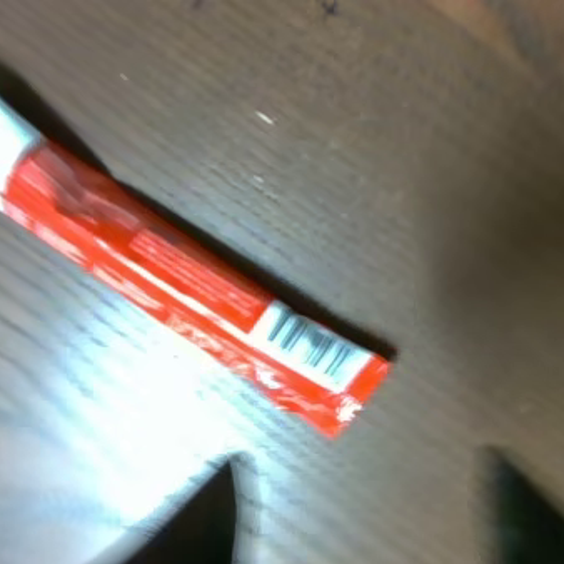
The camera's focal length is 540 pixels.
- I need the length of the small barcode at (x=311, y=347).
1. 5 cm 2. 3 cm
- 2.
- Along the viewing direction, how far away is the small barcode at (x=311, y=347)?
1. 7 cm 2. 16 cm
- 2.
